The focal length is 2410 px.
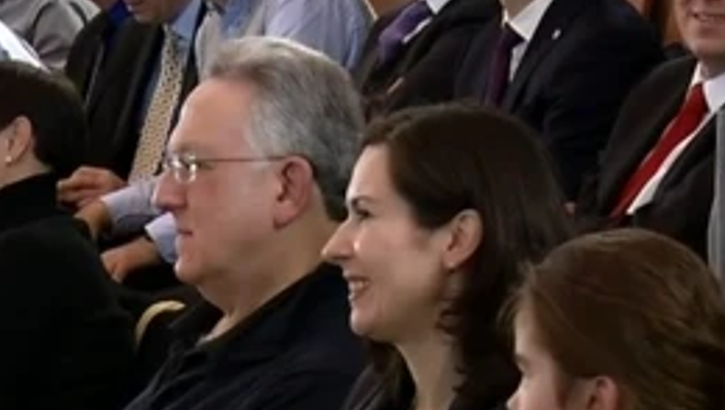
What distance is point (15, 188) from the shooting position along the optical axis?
12.7 ft

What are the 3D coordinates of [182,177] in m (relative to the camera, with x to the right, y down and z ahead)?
(-0.23, -0.04, 3.06)

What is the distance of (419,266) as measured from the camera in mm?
2525

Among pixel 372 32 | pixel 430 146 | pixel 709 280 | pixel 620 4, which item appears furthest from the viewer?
pixel 372 32

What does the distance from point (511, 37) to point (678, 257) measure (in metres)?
2.37

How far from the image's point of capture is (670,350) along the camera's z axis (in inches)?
80.4

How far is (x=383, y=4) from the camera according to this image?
22.7ft

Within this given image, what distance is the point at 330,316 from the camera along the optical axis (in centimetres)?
295

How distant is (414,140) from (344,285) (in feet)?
1.45

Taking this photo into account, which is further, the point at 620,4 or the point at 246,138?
the point at 620,4

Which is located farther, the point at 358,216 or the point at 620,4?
the point at 620,4

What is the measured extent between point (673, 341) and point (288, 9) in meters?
3.31

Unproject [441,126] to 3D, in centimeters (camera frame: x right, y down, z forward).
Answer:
(9, -8, 258)

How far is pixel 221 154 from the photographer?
3.03 meters

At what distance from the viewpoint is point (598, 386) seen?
2046mm

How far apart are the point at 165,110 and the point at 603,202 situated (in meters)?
1.81

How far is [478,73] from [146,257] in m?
0.79

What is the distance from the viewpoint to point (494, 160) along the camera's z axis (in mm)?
2539

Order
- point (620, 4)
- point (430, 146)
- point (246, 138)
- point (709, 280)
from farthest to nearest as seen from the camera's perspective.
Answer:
point (620, 4) → point (246, 138) → point (430, 146) → point (709, 280)

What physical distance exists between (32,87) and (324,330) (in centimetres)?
119

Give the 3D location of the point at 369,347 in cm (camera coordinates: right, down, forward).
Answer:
(1, 16, 269)

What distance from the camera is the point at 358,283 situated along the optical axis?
2575 mm

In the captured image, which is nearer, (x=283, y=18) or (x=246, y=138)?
(x=246, y=138)
